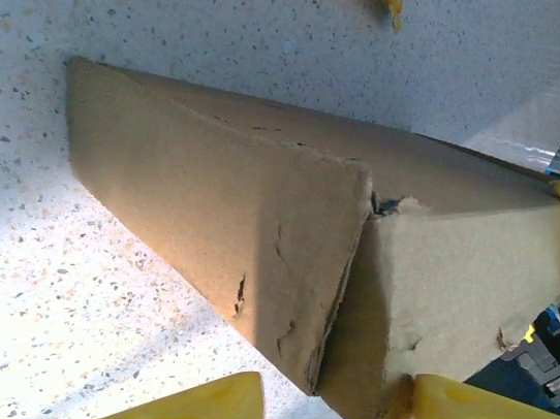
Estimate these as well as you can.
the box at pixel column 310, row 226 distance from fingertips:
40 millimetres
